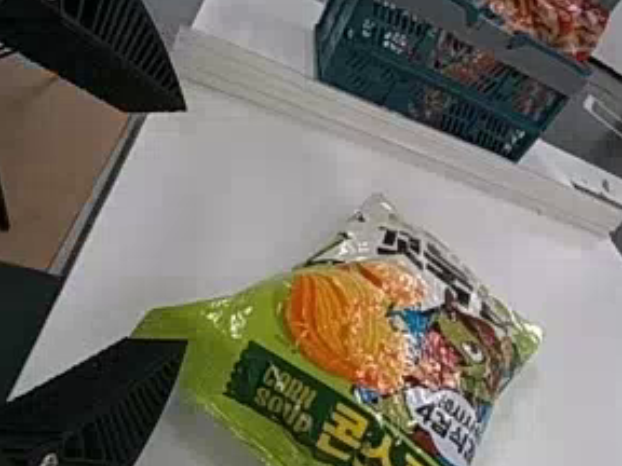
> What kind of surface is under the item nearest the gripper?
It is lying on a smooth, plain white tabletop.
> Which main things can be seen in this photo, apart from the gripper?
A shiny green and white snack bag and a dark teal plastic crate with reddish contents are in view.
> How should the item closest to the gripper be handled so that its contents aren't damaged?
Grip it lightly by its sealed edge and avoid squeezing the middle, so that the snacks inside aren't crushed.
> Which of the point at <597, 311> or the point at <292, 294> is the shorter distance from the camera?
The point at <292, 294> is the nearer one.
